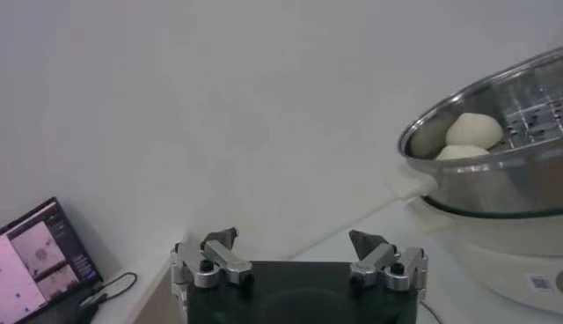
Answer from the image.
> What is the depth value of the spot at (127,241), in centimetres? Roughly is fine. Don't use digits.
seventy-eight centimetres
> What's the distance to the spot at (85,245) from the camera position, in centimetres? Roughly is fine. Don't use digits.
seventy-eight centimetres
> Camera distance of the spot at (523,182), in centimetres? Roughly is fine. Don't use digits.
twenty-seven centimetres
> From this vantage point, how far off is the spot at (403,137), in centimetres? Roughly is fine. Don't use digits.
forty-five centimetres
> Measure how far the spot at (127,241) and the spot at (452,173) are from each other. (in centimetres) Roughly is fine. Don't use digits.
seventy-eight centimetres
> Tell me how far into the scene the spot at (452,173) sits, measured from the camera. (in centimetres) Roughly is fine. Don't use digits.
thirty-two centimetres
